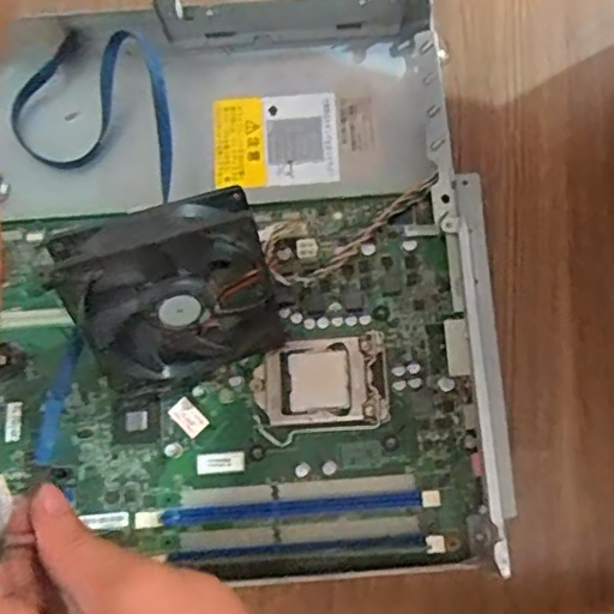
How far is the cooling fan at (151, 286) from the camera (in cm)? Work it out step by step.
Opposite edges: (48, 285), (256, 227)
Real size ≈ 10.6 cm
Size in pixels = √((256 − 48)² + (285 − 227)²) = 216 px
Focal length ≈ 700 px
Distance = focal length × real size ÷ size in pixels = 700 × 10.6 ÷ 216 = 34.4 cm
